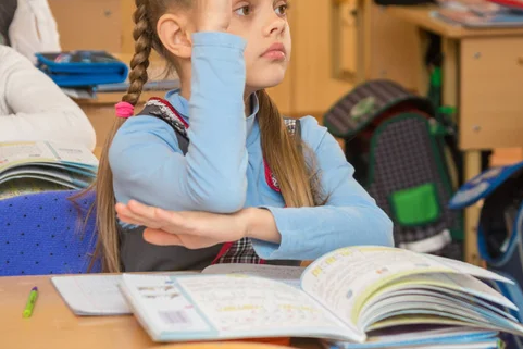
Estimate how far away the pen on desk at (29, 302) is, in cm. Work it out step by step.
Edges: (36, 286), (25, 318)
Physical size ≈ 3.1 cm
Apparent size = √((36 - 25)² + (318 - 286)²) = 34 px
Focal length ≈ 1670 px
Distance = focal length · physical size / apparent size = 1670 · 3.1 / 34 = 152.3 cm
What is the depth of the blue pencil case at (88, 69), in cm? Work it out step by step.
Edges: (38, 67), (128, 67)
Physical size ≈ 18.3 cm
Apparent size = 128 - 38 = 90 px
Distance = focal length · physical size / apparent size = 1670 · 18.3 / 90 = 339.6 cm
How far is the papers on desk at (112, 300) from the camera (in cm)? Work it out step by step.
Edges: (61, 297), (298, 280)
Physical size ≈ 23.1 cm
Apparent size = √((298 - 61)² + (297 - 280)²) = 238 px
Distance = focal length · physical size / apparent size = 1670 · 23.1 / 238 = 162.1 cm
